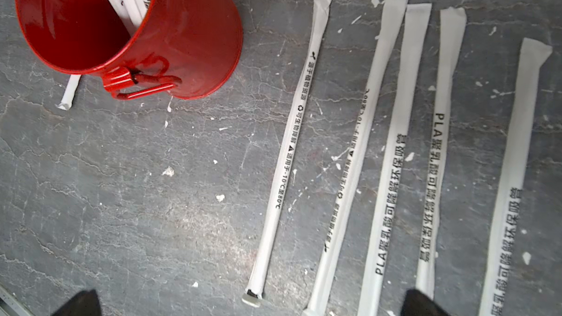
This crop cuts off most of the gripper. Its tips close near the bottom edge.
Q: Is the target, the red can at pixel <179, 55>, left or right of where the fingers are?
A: Should be left.
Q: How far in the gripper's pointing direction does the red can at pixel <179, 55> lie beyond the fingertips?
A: 11.7 cm.
